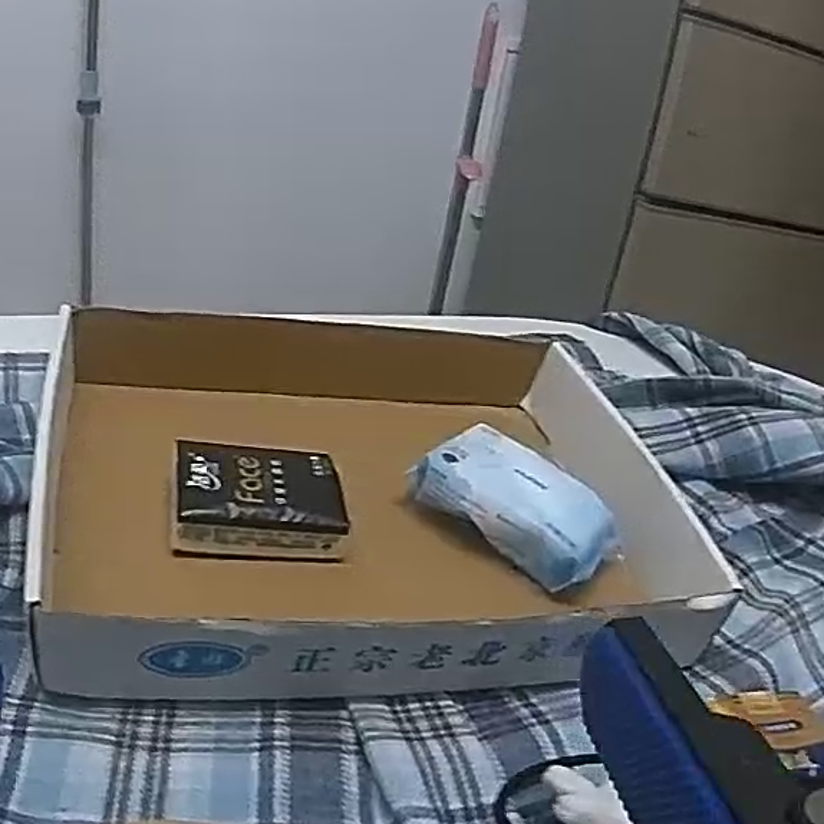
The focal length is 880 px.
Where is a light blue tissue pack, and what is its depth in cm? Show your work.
Position in the image: (527, 507)
Endpoints: (433, 448), (604, 562)
Apparent span = √((604 - 433)² + (562 - 448)²) = 206 px
True span ≈ 8.2 cm
Distance = focal length · true span / apparent span = 880 · 8.2 / 206 = 35.0 cm
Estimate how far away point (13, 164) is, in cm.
135.3
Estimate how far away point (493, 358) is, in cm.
42.9
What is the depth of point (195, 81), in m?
1.346
